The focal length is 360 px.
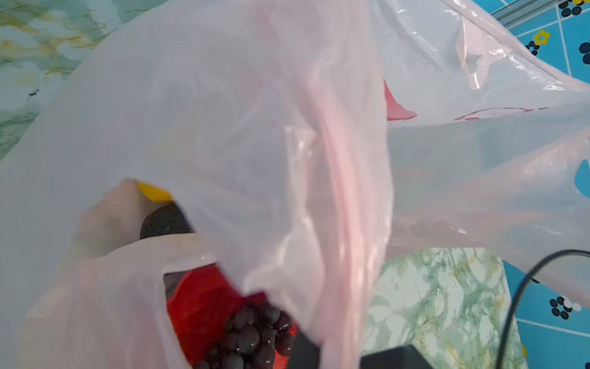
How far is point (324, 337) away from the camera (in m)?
0.088

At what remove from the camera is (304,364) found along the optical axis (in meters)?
0.083

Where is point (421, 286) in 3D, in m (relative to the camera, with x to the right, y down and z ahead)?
(0.201, 0.144, 0.592)

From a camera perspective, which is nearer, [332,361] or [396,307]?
[332,361]

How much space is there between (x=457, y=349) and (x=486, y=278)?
0.536ft

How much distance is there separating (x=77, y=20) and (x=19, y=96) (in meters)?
0.087

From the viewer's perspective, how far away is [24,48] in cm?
31.4

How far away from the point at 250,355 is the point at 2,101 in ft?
0.932

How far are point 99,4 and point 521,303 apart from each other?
0.899 metres

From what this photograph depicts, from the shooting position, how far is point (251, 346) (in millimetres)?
330

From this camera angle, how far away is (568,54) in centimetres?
69.0

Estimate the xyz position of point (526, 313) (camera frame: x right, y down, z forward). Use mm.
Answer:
(485, 244, 784)

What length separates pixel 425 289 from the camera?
0.597 meters

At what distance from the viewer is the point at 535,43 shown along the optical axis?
2.414 ft

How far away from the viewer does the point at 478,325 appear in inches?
26.35

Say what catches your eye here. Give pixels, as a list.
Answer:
- bag (254, 98)
- dark rounded fruit (164, 222)
- yellow fruit (152, 191)
